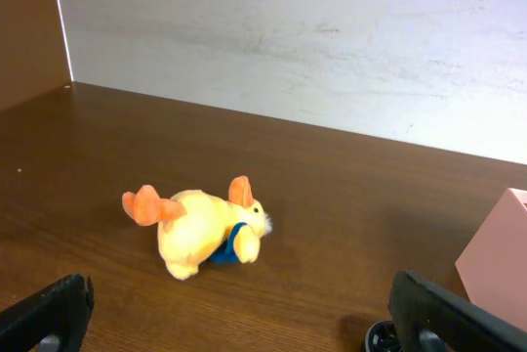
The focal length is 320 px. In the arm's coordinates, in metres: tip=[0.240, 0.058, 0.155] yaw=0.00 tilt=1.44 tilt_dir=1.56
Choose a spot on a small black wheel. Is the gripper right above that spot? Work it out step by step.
Small black wheel: at (381, 336)
Going straight down, the gripper lands: below the image
Gap right in the image ≈ 0.119 m
Gap up in the image ≈ 0.071 m
Image right, in the arm's axes = (cos(yaw), sin(yaw)) = (cos(0.00), sin(0.00)) = (1.000, 0.000)
Image up, in the arm's axes = (-sin(yaw), cos(yaw)) = (0.000, 1.000)
Move = gap right * image right + gap up * image up = 0.119 * (1.000, 0.000) + 0.071 * (0.000, 1.000) = (0.119, 0.071) m
Target = tip + move = (0.240, 0.058) + (0.119, 0.071) = (0.359, 0.129) m
Distance to move = sqrt(0.119^2 + 0.071^2) = 0.139 m
Lined up (within 0.02 m)? 0.139 >= 0.02, so no
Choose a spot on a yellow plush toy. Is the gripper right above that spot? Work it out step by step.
Yellow plush toy: at (201, 233)
Going straight down, the gripper lands: below the image
Gap right in the image ≈ -0.025 m
Gap up in the image ≈ 0.140 m
Image right, in the arm's axes = (cos(yaw), sin(yaw)) = (cos(0.00), sin(0.00)) = (1.000, 0.000)
Image up, in the arm's axes = (-sin(yaw), cos(yaw)) = (0.000, 1.000)
Move = gap right * image right + gap up * image up = -0.025 * (1.000, 0.000) + 0.140 * (0.000, 1.000) = (-0.025, 0.140) m
Target = tip + move = (0.240, 0.058) + (-0.025, 0.140) = (0.215, 0.198) m
Distance to move = sqrt((-0.025)^2 + 0.140^2) = 0.142 m
Lined up (within 0.02 m)? 0.142 >= 0.02, so no
